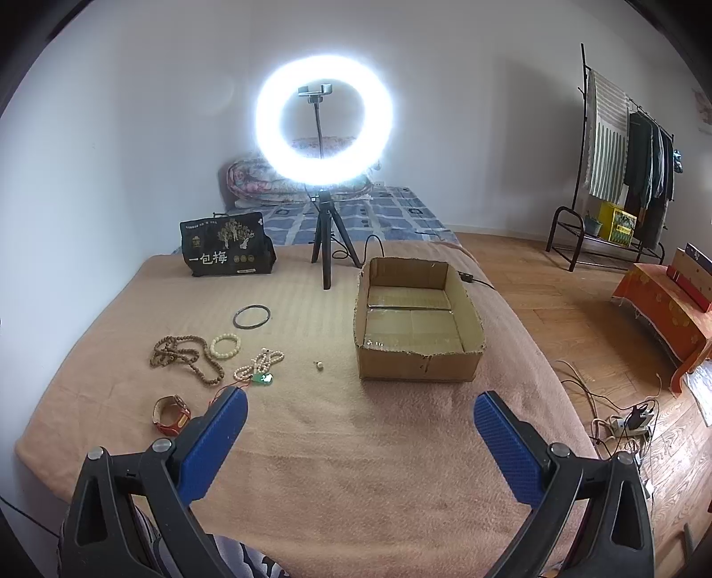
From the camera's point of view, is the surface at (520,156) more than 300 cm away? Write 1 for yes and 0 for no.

0

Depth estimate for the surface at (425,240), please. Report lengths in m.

0.830 m

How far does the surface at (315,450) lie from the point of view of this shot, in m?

0.275 m

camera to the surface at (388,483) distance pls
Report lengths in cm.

24.3 cm

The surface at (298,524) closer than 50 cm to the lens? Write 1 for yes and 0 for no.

1

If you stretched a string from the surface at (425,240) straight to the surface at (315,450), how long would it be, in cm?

72.0 cm

